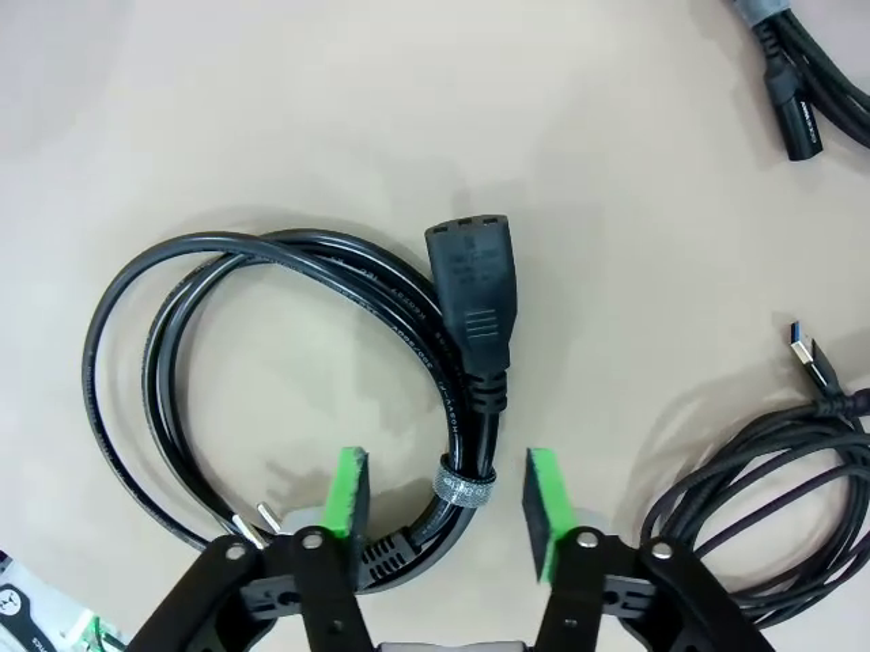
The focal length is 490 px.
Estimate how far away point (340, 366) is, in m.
0.174
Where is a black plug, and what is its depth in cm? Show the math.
Pixel: (469, 247)
Opposite edges: (445, 321), (516, 308)
Span in the image = sqrt((516 - 445)**2 + (321 - 308)**2) = 72 px
Physical span ~ 2.0 cm
Depth = focal length * physical span / span in the image = 490 * 2.0 / 72 = 13.6 cm
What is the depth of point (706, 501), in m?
0.170
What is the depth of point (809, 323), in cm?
15.0
